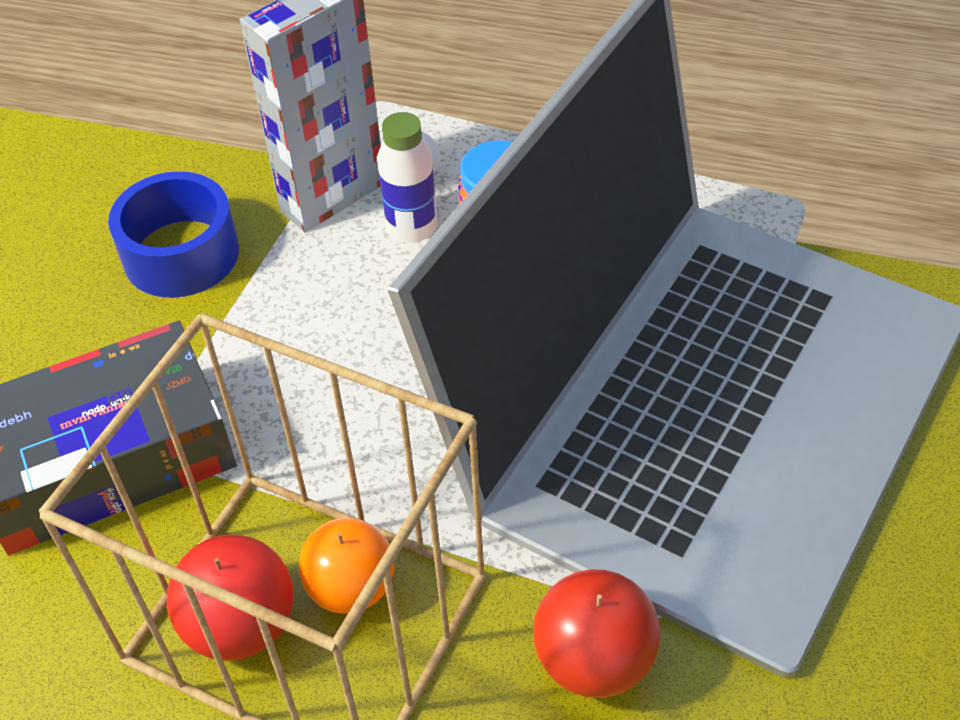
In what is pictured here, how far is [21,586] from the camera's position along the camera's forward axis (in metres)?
0.869

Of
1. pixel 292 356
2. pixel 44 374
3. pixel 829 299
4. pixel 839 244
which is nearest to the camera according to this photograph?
pixel 292 356

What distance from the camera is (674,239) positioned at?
1.032 m

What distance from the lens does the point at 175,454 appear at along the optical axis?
2.898 ft

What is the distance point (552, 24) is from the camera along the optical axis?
233.7cm

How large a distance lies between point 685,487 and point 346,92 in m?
0.399

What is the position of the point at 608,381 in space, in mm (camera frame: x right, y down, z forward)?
(94, 16, 945)

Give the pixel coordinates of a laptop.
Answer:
[665, 364]

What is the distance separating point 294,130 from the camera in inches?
38.86

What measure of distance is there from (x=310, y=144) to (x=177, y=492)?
0.290m

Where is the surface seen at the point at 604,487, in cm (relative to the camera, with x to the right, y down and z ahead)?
(8.5, 8.7, 88.8)

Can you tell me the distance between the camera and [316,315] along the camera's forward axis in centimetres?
101.1

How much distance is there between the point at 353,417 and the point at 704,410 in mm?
254

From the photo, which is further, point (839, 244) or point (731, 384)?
point (839, 244)

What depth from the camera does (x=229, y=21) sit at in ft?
7.787

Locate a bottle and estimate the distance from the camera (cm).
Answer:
[406, 179], 100.2 cm

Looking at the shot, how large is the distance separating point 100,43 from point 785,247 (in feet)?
5.531

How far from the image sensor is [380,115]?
1.156m

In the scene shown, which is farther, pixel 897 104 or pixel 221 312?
pixel 897 104
